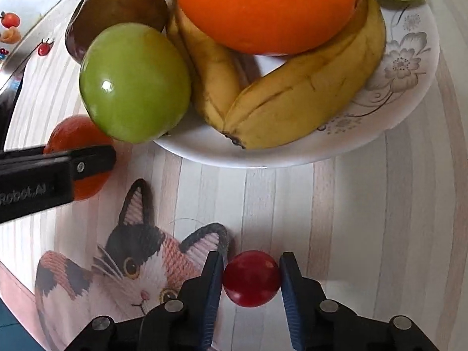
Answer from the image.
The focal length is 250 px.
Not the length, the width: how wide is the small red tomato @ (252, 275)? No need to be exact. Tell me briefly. 3 cm
